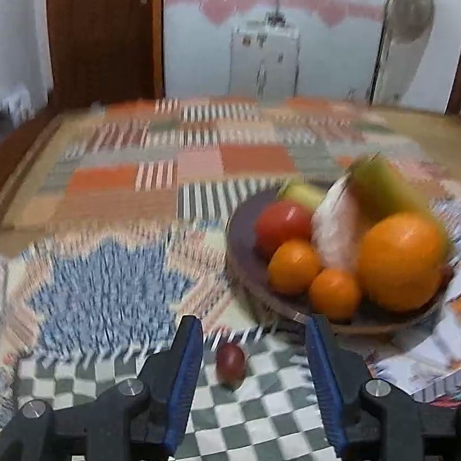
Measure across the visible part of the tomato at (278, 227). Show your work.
Physical span ~ 4.7 cm
Edge pixels: (256, 238), (312, 212)
Apparent span = sqrt((312 - 256)**2 + (238 - 212)**2) = 62 px
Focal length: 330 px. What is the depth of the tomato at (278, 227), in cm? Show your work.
Distance from the camera = focal length * physical span / apparent span = 330 * 4.7 / 62 = 25.0 cm
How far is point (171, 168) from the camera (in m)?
0.778
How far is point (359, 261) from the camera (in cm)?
21.6
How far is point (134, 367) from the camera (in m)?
0.195
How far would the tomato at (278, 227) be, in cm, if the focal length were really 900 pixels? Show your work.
Distance from the camera = focal length * physical span / apparent span = 900 * 4.7 / 62 = 68.2 cm
